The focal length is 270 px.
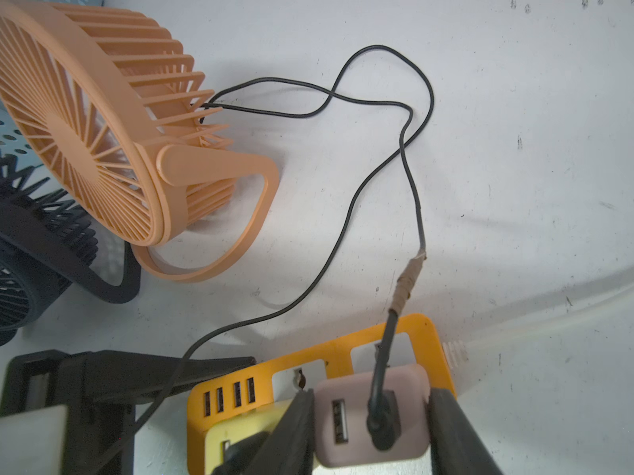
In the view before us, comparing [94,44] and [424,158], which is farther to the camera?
[424,158]

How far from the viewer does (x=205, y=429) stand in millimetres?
162

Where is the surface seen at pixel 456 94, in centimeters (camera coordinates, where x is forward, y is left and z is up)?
(20.5, -11.4, 10.8)

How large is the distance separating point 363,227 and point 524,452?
0.154 meters

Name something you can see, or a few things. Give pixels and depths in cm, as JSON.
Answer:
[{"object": "pink adapter", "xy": [408, 411], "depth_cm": 7.6}, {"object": "orange desk fan", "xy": [79, 124], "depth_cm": 15.9}, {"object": "strip", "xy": [338, 350], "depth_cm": 15.4}]

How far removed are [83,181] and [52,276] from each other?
2.74 inches

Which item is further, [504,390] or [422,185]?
[422,185]

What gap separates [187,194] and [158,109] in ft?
0.143

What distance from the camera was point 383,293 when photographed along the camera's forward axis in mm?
177

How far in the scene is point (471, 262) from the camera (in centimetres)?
16.3

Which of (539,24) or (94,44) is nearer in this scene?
(94,44)

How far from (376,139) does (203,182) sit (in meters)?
0.133

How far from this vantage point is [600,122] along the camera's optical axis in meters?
0.162

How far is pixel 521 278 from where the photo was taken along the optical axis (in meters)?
0.150

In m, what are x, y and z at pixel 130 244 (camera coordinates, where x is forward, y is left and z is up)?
(0.253, 0.159, -0.006)

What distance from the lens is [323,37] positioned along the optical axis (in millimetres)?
271

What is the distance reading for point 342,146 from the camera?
225mm

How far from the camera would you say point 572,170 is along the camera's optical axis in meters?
0.159
